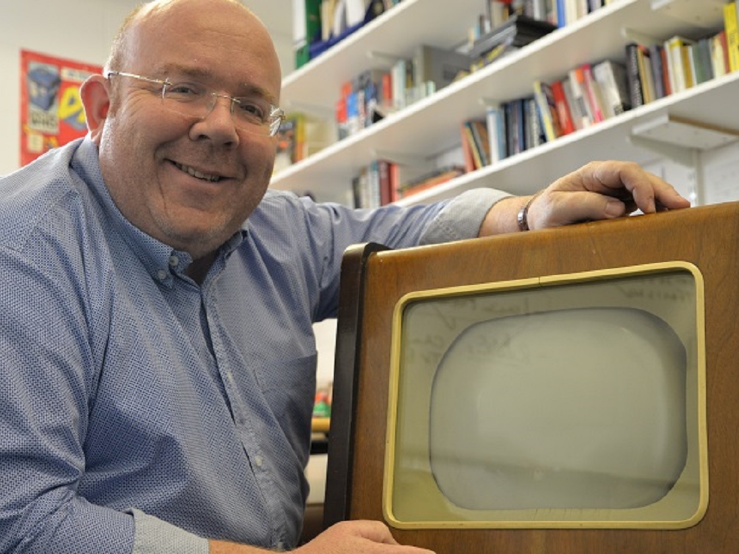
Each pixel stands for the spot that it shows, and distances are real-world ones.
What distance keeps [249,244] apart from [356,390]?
36 cm

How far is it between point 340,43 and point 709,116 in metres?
1.59

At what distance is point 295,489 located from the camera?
1.16m

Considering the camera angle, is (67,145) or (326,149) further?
(326,149)

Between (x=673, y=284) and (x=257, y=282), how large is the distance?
59 centimetres

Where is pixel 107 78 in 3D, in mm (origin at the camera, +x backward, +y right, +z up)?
(-1245, -330, 251)

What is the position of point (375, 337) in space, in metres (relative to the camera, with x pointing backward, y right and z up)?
(-1.00, 0.01, -0.06)

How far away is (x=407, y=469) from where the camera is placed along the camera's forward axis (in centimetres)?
95

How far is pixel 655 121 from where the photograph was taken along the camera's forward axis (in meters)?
2.50

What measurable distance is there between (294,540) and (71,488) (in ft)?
0.99

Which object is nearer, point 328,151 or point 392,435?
point 392,435

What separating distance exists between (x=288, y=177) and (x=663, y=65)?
1.80 m

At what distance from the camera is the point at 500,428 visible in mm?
929

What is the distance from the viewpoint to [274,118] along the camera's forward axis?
1.27m

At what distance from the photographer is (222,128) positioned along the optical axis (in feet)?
3.80

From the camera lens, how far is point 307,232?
1381 mm

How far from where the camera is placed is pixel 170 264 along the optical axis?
1.13 metres

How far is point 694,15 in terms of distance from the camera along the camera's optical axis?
2.51m

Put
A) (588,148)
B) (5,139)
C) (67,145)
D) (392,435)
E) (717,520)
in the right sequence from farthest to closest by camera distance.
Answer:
(5,139)
(588,148)
(67,145)
(392,435)
(717,520)

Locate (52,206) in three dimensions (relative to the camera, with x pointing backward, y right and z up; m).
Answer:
(-1.05, -0.34, 0.08)

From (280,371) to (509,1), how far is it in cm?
223

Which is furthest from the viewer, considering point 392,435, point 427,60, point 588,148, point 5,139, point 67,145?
point 5,139

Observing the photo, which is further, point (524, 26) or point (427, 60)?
point (427, 60)
